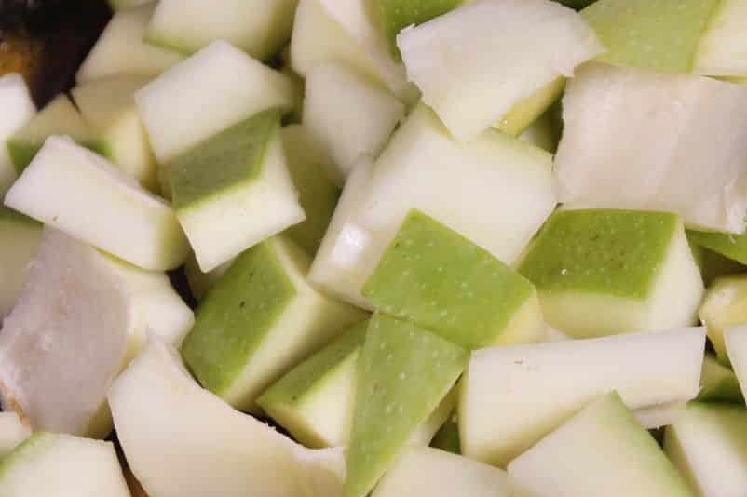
camera-to-green mango cube at pixel column 454, row 288 distance: 32.7 cm
approx. length of the green mango cube at pixel column 454, row 288: 2.7 cm
